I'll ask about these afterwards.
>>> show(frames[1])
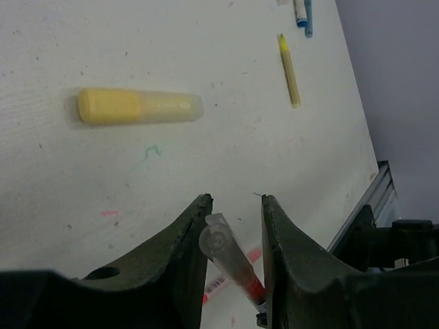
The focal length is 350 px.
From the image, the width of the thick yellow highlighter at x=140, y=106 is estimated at 2.5 cm.
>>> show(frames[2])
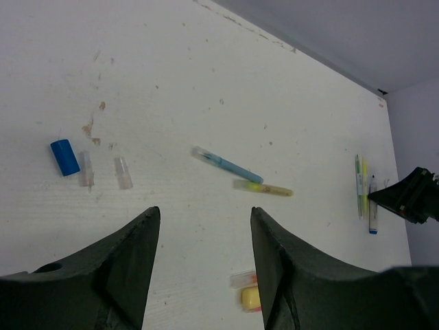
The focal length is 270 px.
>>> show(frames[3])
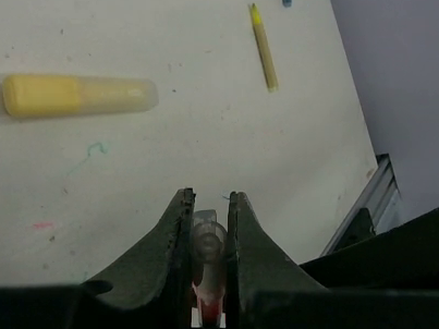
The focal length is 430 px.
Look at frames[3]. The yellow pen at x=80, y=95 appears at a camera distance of 26.5 cm.
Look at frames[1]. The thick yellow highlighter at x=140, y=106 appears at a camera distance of 26.2 cm.
